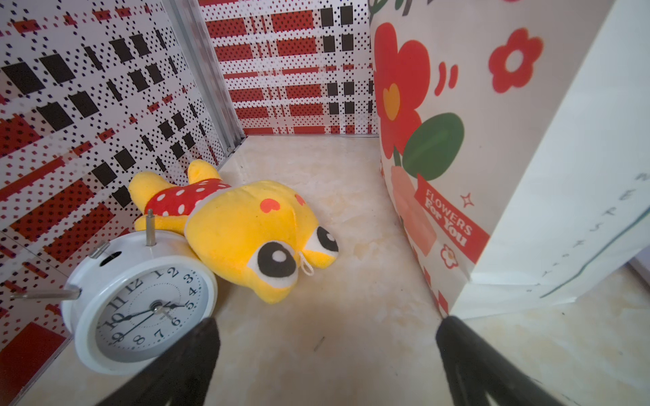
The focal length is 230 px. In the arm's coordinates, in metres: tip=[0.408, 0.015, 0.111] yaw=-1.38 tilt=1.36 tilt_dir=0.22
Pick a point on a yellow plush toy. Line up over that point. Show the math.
Yellow plush toy: pixel (254, 233)
Where the gripper would land: (342, 400)
Error right in the picture ≈ -0.058 m
Error up in the picture ≈ 0.079 m
Picture right, in the arm's axes = (cos(yaw), sin(yaw)) = (cos(-1.38), sin(-1.38)) = (0.190, -0.982)
Picture up, in the arm's axes = (-sin(yaw), cos(yaw)) = (0.982, 0.190)
Move = error right * picture right + error up * picture up = -0.058 * (0.190, -0.982) + 0.079 * (0.982, 0.190) = (0.067, 0.072) m
Target = tip + move = (0.408, 0.015) + (0.067, 0.072) = (0.475, 0.087) m
Length of the move = sqrt(0.067^2 + 0.072^2) = 0.098 m
Already lined up (within 0.02 m)? 0.098 >= 0.02, so no
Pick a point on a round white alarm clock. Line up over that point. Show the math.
Round white alarm clock: pixel (147, 288)
Where the gripper would land: (342, 400)
Error right in the picture ≈ -0.130 m
Error up in the picture ≈ 0.046 m
Picture right, in the arm's axes = (cos(yaw), sin(yaw)) = (cos(-1.38), sin(-1.38)) = (0.190, -0.982)
Picture up, in the arm's axes = (-sin(yaw), cos(yaw)) = (0.982, 0.190)
Move = error right * picture right + error up * picture up = -0.130 * (0.190, -0.982) + 0.046 * (0.982, 0.190) = (0.020, 0.136) m
Target = tip + move = (0.408, 0.015) + (0.020, 0.136) = (0.428, 0.151) m
Length of the move = sqrt(0.020^2 + 0.136^2) = 0.137 m
Already lined up (within 0.02 m)? 0.137 >= 0.02, so no
